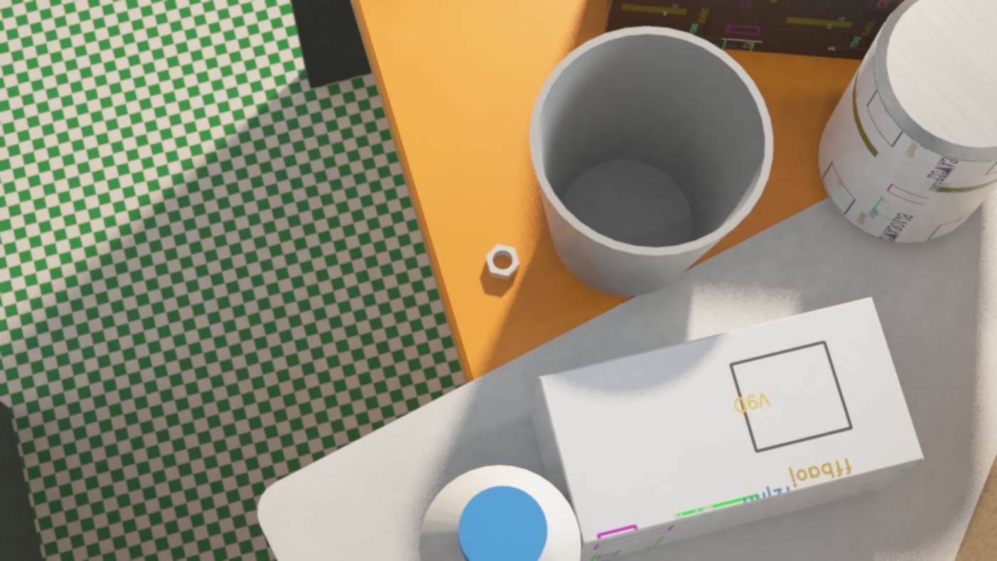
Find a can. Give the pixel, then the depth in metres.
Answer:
(917, 123), 0.629 metres

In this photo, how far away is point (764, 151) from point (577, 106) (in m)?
0.084

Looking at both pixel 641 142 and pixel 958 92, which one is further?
pixel 641 142

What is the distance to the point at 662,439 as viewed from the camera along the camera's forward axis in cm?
63.2

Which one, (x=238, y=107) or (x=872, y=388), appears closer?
(x=872, y=388)

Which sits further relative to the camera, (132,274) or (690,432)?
(132,274)

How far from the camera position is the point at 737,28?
0.734 metres

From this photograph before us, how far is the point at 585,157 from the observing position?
72.1 centimetres

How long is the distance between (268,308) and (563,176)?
2.563 ft

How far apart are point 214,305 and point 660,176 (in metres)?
0.794

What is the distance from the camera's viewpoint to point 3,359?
144.0 cm

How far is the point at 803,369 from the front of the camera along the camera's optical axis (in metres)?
0.641

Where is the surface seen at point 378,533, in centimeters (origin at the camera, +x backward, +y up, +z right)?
(-69.1, -10.4, -4.9)

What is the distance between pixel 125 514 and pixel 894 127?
933 mm

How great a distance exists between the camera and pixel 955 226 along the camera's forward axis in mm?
721

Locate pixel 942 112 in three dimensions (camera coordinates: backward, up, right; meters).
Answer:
(-0.631, 0.063, 0.167)

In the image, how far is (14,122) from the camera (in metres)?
1.501

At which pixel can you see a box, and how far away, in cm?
(725, 429), 63.4 cm

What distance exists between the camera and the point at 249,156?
149.8cm
